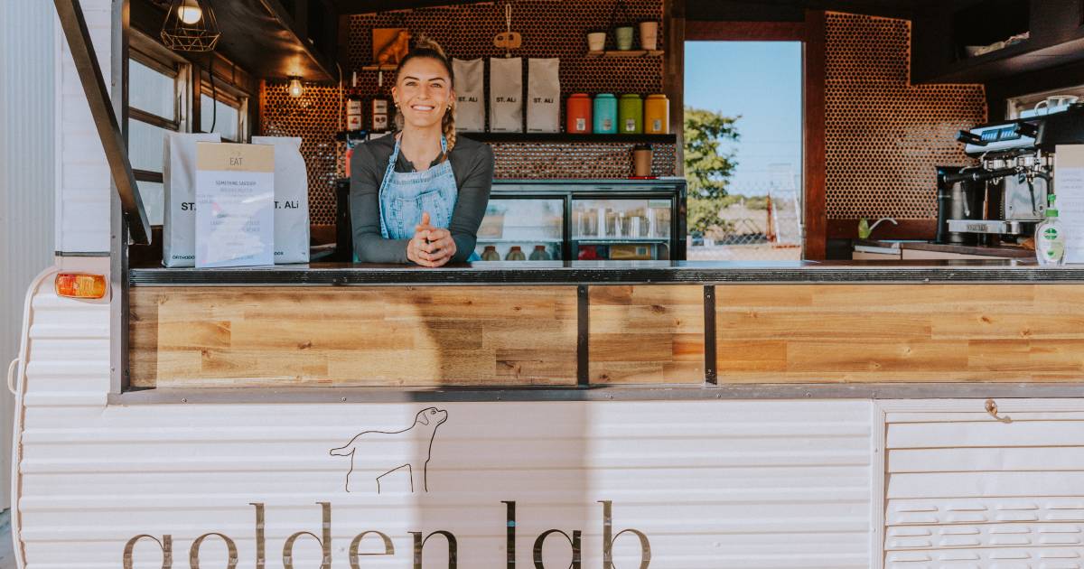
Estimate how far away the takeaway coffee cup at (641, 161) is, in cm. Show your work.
Opposite edges: (643, 144), (643, 178)
Actual size ≈ 22.5 cm
Size in the image = 178 - 144 = 34 px
Focal length ≈ 780 px
Depth = focal length × actual size / size in the image = 780 × 22.5 / 34 = 516.2 cm
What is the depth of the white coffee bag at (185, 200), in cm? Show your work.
Opposite edges: (193, 133), (191, 267)
Actual size ≈ 34.6 cm
Size in the image = √((193 - 191)² + (267 - 133)²) = 134 px
Depth = focal length × actual size / size in the image = 780 × 34.6 / 134 = 201.4 cm
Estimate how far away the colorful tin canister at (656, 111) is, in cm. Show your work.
Opposite edges: (657, 93), (656, 134)
Actual size ≈ 27.7 cm
Size in the image = √((657 - 656)² + (134 - 93)²) = 41 px
Depth = focal length × actual size / size in the image = 780 × 27.7 / 41 = 527.0 cm
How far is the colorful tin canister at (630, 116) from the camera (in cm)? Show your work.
Opposite edges: (630, 93), (630, 134)
Actual size ≈ 27.8 cm
Size in the image = 134 - 93 = 41 px
Depth = focal length × actual size / size in the image = 780 × 27.8 / 41 = 528.9 cm
